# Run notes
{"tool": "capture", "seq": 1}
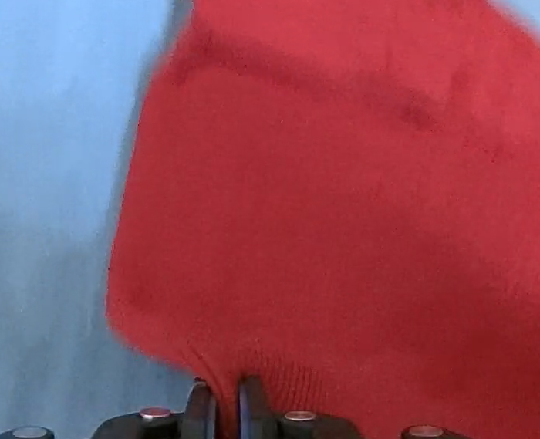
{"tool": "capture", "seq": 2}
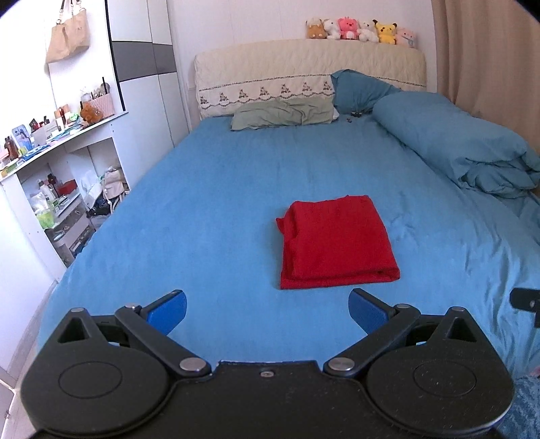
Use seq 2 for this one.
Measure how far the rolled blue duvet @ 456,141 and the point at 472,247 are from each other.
About 0.412m
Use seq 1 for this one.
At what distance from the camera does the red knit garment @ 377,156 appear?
About 0.376m
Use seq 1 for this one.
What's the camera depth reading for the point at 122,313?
About 0.274m
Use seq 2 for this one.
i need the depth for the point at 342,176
About 0.765m
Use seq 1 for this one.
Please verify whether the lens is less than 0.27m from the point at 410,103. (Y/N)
N
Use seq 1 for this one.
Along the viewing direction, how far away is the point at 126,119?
About 0.336m
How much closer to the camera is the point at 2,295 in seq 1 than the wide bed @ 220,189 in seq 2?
0.507m
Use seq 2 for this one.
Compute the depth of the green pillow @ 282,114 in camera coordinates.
About 1.343m
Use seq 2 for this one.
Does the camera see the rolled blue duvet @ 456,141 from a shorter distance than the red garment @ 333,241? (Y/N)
N
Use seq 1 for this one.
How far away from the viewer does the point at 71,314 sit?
About 0.273m
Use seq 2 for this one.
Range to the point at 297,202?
About 0.605m
